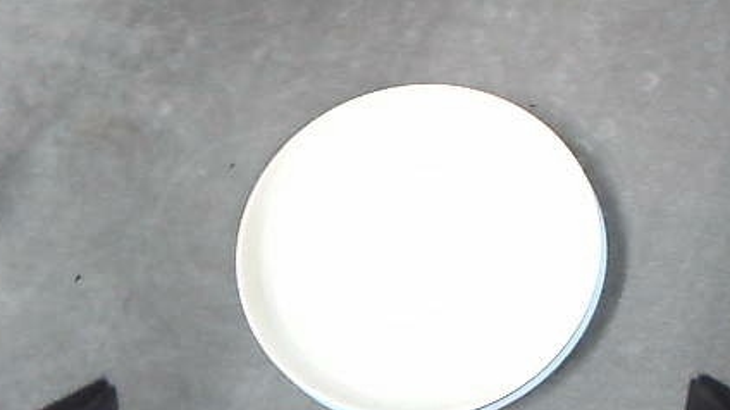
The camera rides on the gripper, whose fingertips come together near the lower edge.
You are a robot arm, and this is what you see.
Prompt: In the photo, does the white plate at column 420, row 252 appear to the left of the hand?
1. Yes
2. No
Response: 2.

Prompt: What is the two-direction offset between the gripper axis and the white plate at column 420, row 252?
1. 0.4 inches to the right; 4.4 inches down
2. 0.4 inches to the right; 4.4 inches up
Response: 1.

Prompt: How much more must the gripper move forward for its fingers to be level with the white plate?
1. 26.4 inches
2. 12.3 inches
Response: 2.

